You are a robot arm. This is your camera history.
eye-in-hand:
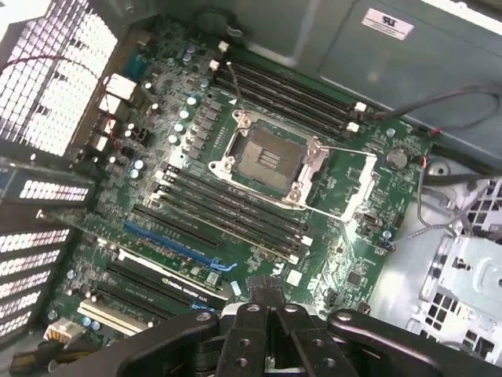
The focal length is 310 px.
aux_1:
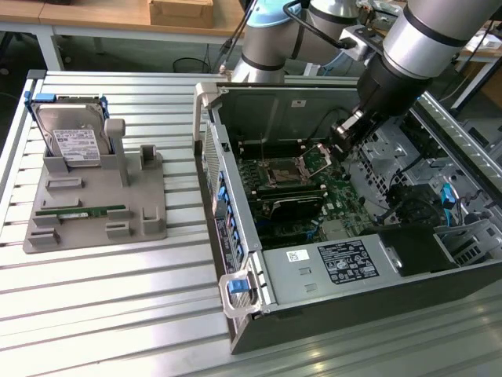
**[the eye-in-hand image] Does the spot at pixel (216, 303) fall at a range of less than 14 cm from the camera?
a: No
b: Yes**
a

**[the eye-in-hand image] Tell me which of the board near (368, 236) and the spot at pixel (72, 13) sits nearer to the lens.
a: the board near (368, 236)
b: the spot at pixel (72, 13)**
b

